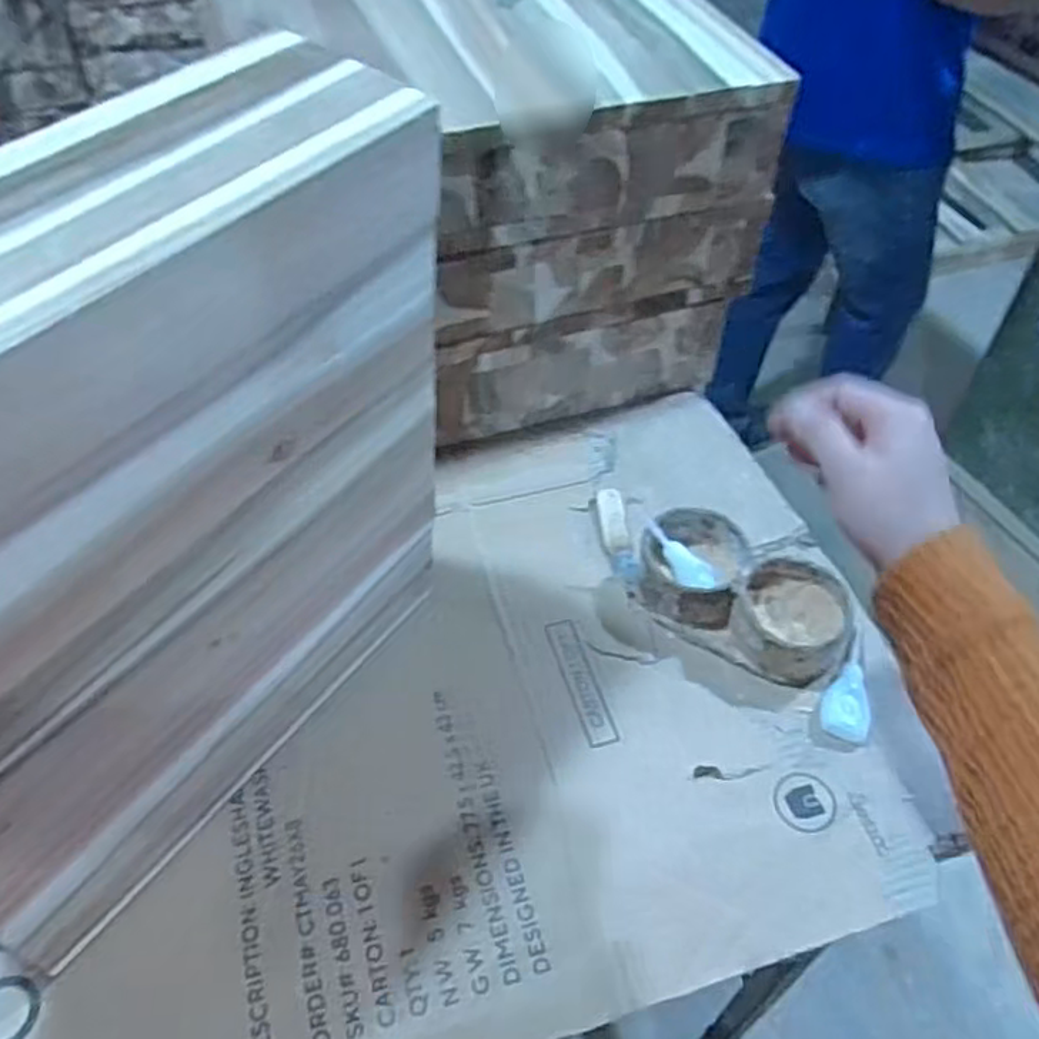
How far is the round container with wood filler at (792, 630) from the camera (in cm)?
65.9
